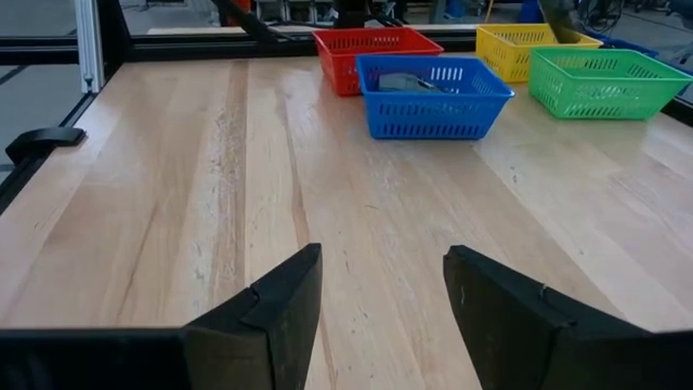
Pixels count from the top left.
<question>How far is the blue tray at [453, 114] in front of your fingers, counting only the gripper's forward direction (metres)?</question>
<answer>That'd be 0.268 m.</answer>
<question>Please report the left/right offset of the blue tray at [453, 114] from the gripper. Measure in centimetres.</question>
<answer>I'd say 9.6 cm right.</answer>
